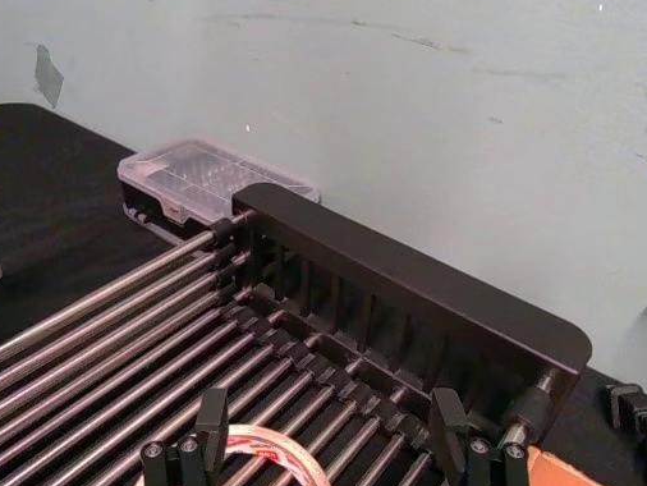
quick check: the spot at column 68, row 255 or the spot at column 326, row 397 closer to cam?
the spot at column 326, row 397

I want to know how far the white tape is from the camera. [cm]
approx. 24.4 centimetres

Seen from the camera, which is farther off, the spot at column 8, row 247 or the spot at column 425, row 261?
the spot at column 8, row 247

